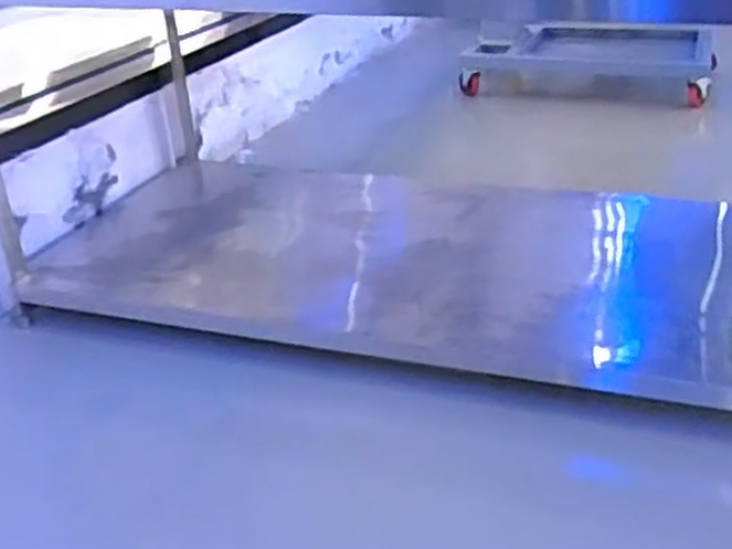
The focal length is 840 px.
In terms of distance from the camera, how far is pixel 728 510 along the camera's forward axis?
57.36 inches

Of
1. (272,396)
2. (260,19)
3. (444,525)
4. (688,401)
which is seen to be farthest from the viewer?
(260,19)

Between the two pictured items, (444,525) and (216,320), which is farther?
(216,320)

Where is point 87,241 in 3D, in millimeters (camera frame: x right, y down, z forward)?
(-691, -87, 2163)

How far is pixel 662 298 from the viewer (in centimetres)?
157.2

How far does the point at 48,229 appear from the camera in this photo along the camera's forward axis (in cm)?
205.7

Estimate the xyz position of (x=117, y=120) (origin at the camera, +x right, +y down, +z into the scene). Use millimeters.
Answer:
(-637, -400, 2205)

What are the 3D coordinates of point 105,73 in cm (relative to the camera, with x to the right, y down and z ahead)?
(-65.6, -51.2, 215.9)

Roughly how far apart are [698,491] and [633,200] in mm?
659

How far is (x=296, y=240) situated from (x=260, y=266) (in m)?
0.102

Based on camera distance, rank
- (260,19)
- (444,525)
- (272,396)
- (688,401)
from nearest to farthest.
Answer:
1. (688,401)
2. (444,525)
3. (272,396)
4. (260,19)

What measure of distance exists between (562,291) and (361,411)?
0.479 m

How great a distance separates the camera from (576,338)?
1615 mm

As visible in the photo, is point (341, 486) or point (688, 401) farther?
point (341, 486)

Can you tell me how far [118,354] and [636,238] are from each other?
1155mm

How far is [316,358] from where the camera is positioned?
5.898ft

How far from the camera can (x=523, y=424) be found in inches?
63.11

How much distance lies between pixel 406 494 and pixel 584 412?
1.323ft

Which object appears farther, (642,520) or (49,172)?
(49,172)

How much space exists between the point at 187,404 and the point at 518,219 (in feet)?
2.767

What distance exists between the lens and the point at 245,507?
187.9cm

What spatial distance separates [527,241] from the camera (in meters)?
1.820

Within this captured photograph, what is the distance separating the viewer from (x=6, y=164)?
193.1 cm
